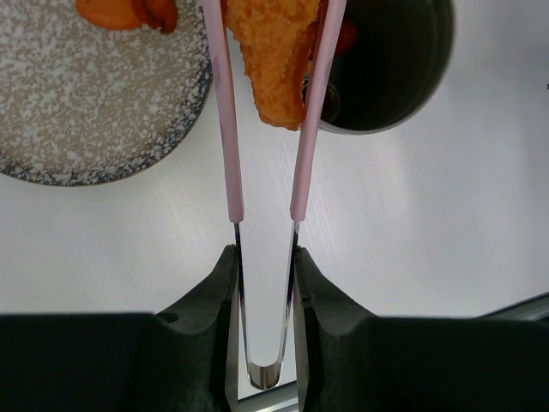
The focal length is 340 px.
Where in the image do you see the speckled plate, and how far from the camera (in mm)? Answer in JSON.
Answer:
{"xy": [77, 112], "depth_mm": 311}

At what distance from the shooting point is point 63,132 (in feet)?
1.029

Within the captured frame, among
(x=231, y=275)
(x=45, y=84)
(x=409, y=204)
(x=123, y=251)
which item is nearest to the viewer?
(x=231, y=275)

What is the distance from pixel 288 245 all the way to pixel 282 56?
0.932 feet

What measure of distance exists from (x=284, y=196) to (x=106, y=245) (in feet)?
0.643

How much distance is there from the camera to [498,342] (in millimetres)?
33

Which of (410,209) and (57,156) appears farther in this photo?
(410,209)

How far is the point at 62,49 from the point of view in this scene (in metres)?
0.296

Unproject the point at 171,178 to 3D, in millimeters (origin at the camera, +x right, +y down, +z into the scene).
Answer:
(-107, -31, 343)

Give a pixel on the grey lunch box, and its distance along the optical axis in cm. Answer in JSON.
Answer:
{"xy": [403, 77], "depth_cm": 23.5}

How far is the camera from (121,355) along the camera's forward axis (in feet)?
0.105

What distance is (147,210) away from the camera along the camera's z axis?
0.349 m

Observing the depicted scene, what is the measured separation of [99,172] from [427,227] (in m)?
0.358

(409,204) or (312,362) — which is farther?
(409,204)

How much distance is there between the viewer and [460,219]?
0.392 m

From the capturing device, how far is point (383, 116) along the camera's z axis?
0.760ft

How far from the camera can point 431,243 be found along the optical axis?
1.296 ft

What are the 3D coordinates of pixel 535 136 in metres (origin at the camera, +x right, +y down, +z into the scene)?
(0.295, -0.083, 0.376)

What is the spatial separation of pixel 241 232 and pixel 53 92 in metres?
0.222
